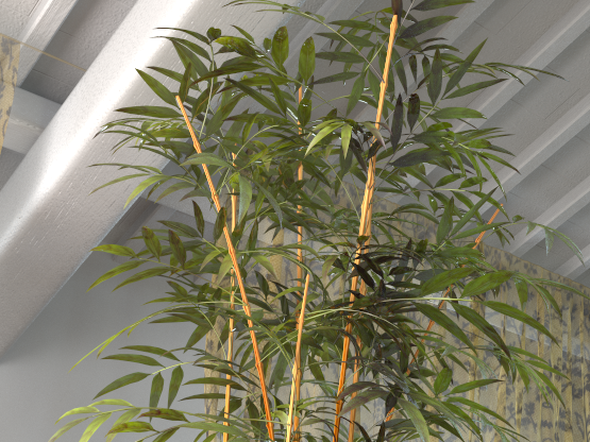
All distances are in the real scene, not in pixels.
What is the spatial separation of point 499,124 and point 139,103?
179cm

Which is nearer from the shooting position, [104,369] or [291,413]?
[291,413]

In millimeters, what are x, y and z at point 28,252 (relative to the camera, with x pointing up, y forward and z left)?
(-109, 3286, 929)

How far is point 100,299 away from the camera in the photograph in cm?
411

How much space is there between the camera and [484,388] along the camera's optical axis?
9102mm

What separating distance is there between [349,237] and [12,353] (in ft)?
6.51

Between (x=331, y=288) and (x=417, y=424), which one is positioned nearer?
(x=417, y=424)

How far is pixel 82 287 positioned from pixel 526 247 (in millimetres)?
2139

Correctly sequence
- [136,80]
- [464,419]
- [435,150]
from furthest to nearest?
[136,80] > [435,150] > [464,419]

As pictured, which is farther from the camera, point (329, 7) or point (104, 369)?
point (104, 369)

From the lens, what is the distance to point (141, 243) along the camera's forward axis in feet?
13.6

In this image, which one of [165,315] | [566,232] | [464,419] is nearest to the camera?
[464,419]

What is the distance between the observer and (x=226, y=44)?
200cm

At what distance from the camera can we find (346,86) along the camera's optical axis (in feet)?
12.2

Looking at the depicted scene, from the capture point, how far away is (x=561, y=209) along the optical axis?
448cm

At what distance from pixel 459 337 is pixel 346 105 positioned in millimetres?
1986

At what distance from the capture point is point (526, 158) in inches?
164

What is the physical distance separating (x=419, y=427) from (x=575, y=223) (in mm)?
3106

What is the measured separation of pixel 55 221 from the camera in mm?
3194

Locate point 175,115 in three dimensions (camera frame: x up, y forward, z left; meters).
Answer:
(0.27, 2.40, 0.30)

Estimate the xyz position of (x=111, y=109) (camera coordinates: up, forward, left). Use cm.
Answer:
(34, 288, 56)

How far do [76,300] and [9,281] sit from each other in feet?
2.22

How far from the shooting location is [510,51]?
12.3 feet
